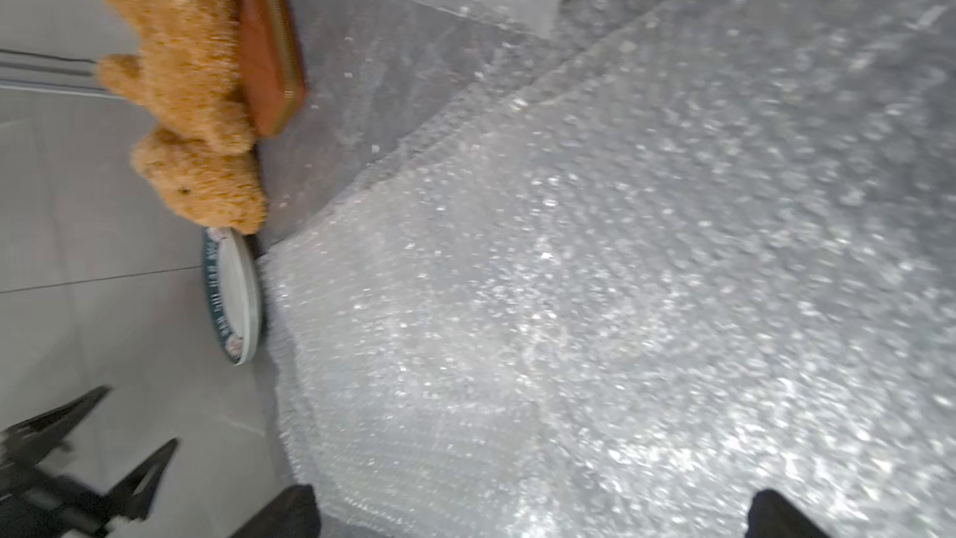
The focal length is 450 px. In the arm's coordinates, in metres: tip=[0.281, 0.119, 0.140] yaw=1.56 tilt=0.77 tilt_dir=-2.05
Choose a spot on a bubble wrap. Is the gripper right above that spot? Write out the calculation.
Bubble wrap: pixel (806, 255)
Going straight down, the gripper lands at: (737, 349)
Error right in the picture ≈ 0.023 m
Error up in the picture ≈ 0.040 m
Picture right, in the arm's axes = (cos(yaw), sin(yaw)) = (cos(1.56), sin(1.56)) = (0.011, 1.000)
Picture up, in the arm's axes = (-sin(yaw), cos(yaw)) = (-1.000, 0.011)
Move = error right × picture right + error up × picture up = 0.023 × (0.011, 1.000) + 0.040 × (-1.000, 0.011) = (-0.040, 0.023) m
Target = tip + move = (0.281, 0.119) + (-0.040, 0.023) = (0.241, 0.142) m
Distance to move = √((-0.040)² + 0.023²) = 0.046 m
Lined up (within 0.02 m)? 0.046 ≥ 0.02, so no
